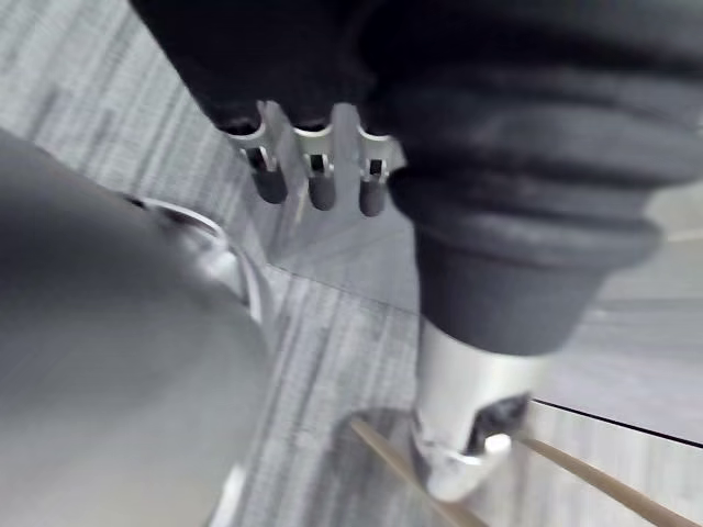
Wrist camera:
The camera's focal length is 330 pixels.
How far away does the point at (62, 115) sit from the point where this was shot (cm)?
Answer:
49.1 centimetres.
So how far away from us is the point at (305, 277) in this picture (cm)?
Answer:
61.3 centimetres.
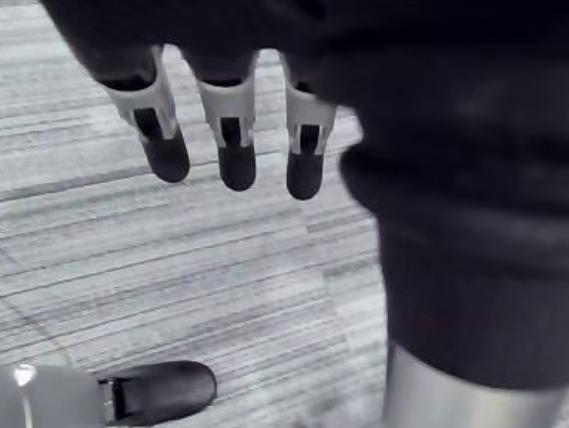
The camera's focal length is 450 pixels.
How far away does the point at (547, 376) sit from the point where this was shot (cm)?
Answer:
5.8 centimetres.
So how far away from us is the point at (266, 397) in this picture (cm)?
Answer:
54.4 centimetres.
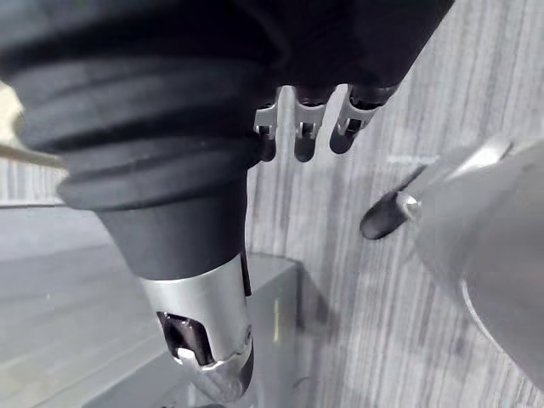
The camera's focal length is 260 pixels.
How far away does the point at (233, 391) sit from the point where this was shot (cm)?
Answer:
9.2 centimetres.
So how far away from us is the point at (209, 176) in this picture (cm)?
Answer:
5.5 centimetres.
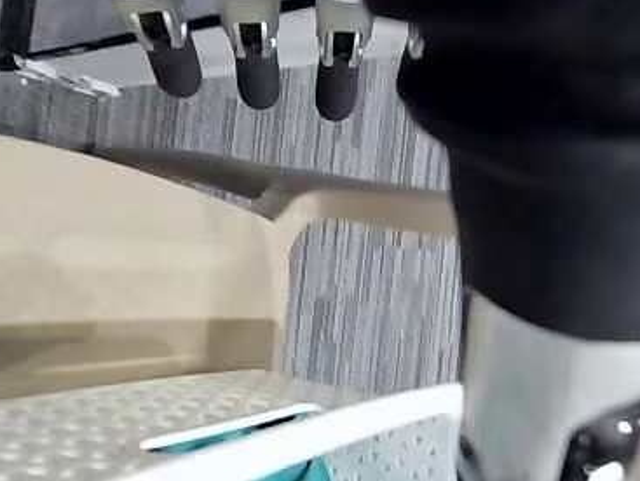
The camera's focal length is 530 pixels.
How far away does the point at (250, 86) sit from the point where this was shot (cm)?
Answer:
19.4 centimetres.
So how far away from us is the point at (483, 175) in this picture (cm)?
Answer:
6.6 centimetres.
